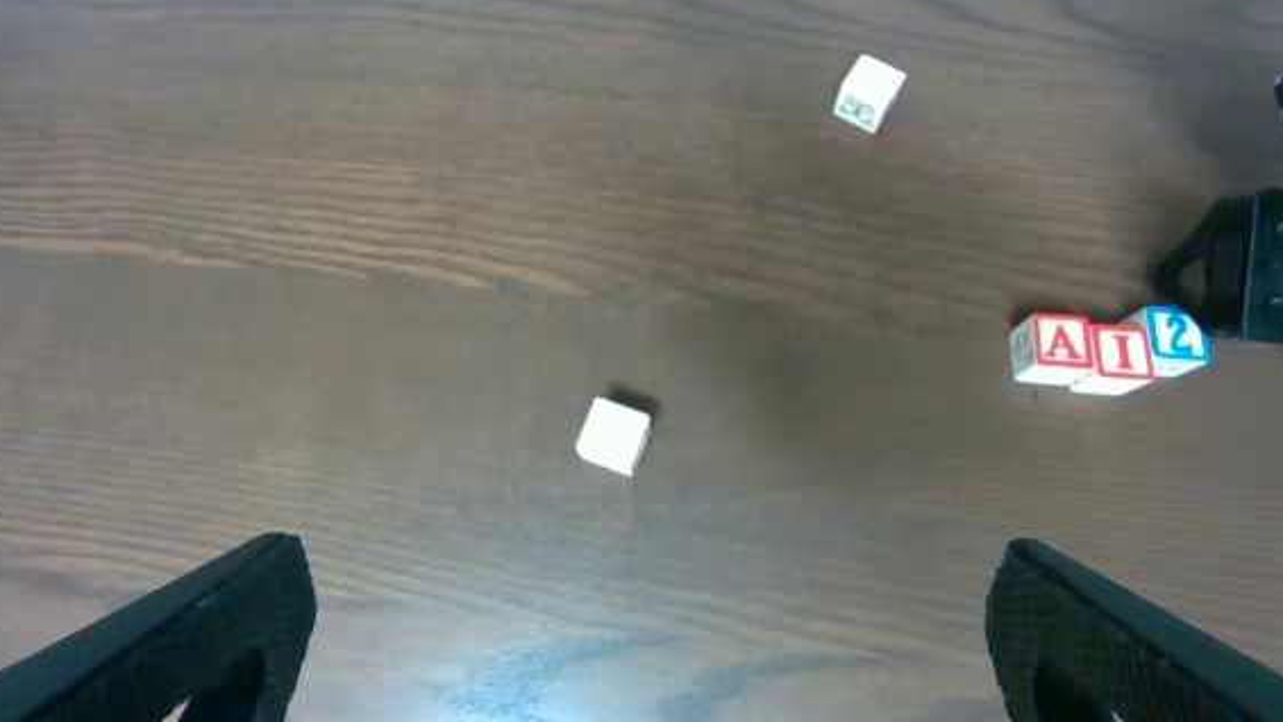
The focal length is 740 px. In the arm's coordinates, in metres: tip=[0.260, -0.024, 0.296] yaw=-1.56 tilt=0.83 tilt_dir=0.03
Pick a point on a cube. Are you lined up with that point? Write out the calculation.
Cube: pixel (1054, 355)
Going straight down, the gripper lands at: (655, 598)
Gap right in the image: about 0.210 m
Gap up in the image: about 0.121 m
Image right, in the arm's axes = (cos(yaw), sin(yaw)) = (cos(-1.56), sin(-1.56)) = (0.011, -1.000)
Image up, in the arm's axes = (-sin(yaw), cos(yaw)) = (1.000, 0.011)
Move = gap right * image right + gap up * image up = 0.210 * (0.011, -1.000) + 0.121 * (1.000, 0.011) = (0.123, -0.209) m
New position = tip + move = (0.260, -0.024) + (0.123, -0.209) = (0.383, -0.233) m
Length of the move = sqrt(0.123^2 + (-0.209)^2) = 0.243 m
Lined up (within 0.02 m)? 0.243 >= 0.02, so no
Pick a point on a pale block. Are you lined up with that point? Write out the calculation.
Pale block: pixel (616, 427)
Going straight down, the gripper lands at: (655, 598)
Gap right in the image: about -0.020 m
Gap up in the image: about 0.083 m
Image right, in the arm's axes = (cos(yaw), sin(yaw)) = (cos(-1.56), sin(-1.56)) = (0.011, -1.000)
Image up, in the arm's axes = (-sin(yaw), cos(yaw)) = (1.000, 0.011)
Move = gap right * image right + gap up * image up = -0.020 * (0.011, -1.000) + 0.083 * (1.000, 0.011) = (0.083, 0.021) m
New position = tip + move = (0.260, -0.024) + (0.083, 0.021) = (0.343, -0.003) m
Length of the move = sqrt(0.083^2 + 0.021^2) = 0.086 m
Lined up (within 0.02 m)? 0.086 >= 0.02, so no
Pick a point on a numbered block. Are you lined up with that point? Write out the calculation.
Numbered block: pixel (1179, 346)
Going straight down, the gripper lands at: (655, 598)
Gap right in the image: about 0.275 m
Gap up in the image: about 0.125 m
Image right, in the arm's axes = (cos(yaw), sin(yaw)) = (cos(-1.56), sin(-1.56)) = (0.011, -1.000)
Image up, in the arm's axes = (-sin(yaw), cos(yaw)) = (1.000, 0.011)
Move = gap right * image right + gap up * image up = 0.275 * (0.011, -1.000) + 0.125 * (1.000, 0.011) = (0.128, -0.274) m
New position = tip + move = (0.260, -0.024) + (0.128, -0.274) = (0.388, -0.298) m
Length of the move = sqrt(0.128^2 + (-0.274)^2) = 0.302 m
Lined up (within 0.02 m)? 0.302 >= 0.02, so no
